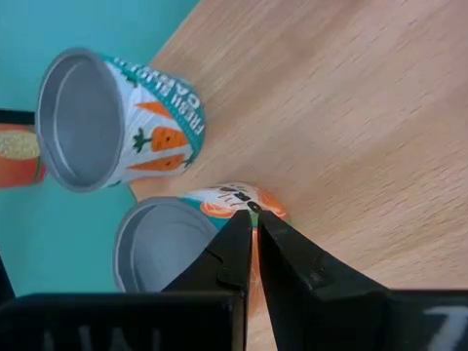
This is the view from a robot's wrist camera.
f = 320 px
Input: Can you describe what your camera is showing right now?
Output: Two can-like containers with grey ends and colourful labels are by a light wooden surface, with a teal area behind them and my black gripper in the foreground.
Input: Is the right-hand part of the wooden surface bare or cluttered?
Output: Mostly bare.
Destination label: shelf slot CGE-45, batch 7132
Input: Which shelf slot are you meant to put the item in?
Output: It should go in shelf slot CGE-45.
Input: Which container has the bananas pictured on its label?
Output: None; one shows carrots, not bananas.
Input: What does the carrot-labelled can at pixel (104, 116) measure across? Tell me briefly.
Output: The estimated width of the carrot-labelled can at pixel (104, 116) is 5.9 centimetres.
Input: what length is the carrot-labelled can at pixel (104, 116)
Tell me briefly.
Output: At its longest, the carrot-labelled can at pixel (104, 116) measures roughly 8.4 centimetres.
